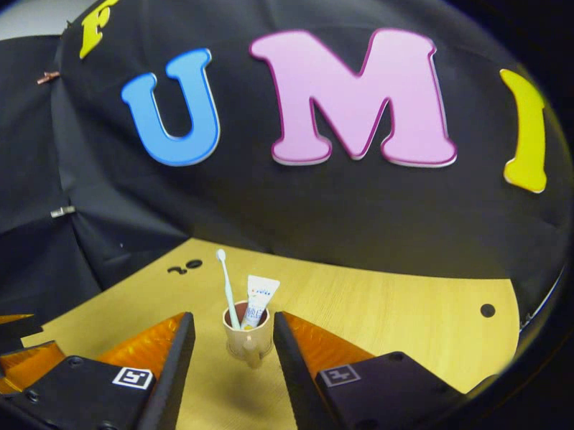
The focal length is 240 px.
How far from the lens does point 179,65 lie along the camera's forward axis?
382 millimetres

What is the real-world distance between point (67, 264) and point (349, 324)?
3.547 ft

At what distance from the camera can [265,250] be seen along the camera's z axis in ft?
2.273

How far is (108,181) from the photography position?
0.659m

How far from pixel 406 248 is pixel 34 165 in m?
1.289

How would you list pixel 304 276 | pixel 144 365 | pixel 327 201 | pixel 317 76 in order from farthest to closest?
pixel 304 276 > pixel 327 201 > pixel 317 76 > pixel 144 365

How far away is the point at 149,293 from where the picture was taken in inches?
20.45

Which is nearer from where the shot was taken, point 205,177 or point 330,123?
point 330,123

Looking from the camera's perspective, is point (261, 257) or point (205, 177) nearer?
point (205, 177)

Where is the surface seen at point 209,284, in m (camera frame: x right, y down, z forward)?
(-0.207, 0.222, 0.587)

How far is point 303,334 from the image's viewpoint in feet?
0.384

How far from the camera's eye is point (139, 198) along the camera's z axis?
691mm

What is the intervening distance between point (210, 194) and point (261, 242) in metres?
0.216

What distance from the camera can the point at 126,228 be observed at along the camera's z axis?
75.0 cm

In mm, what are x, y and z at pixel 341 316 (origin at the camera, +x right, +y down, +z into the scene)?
(137, 258, 472)

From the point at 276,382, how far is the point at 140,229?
77.2 cm

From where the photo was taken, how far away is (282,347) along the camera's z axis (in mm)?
112

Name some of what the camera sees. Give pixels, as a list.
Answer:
- cup (250,339)
